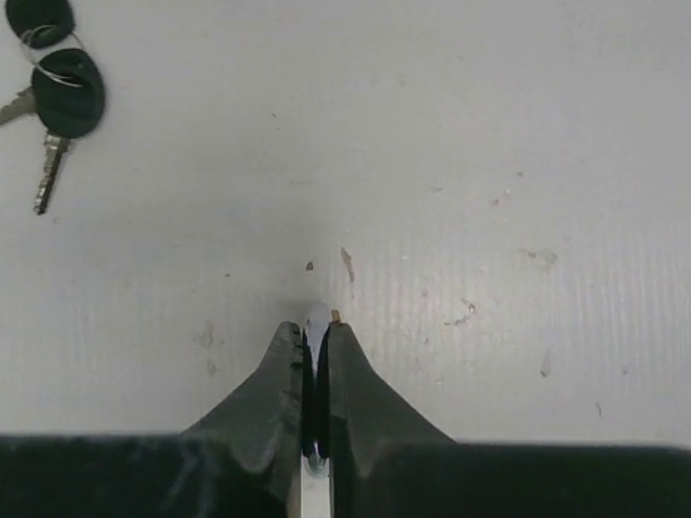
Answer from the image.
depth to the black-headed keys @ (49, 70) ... 9.2 inches
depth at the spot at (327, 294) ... 9.7 inches
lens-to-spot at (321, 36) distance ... 10.0 inches
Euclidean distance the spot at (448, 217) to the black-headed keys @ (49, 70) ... 7.0 inches
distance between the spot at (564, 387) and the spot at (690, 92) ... 5.7 inches
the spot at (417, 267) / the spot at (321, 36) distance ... 4.3 inches
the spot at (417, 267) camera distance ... 9.9 inches
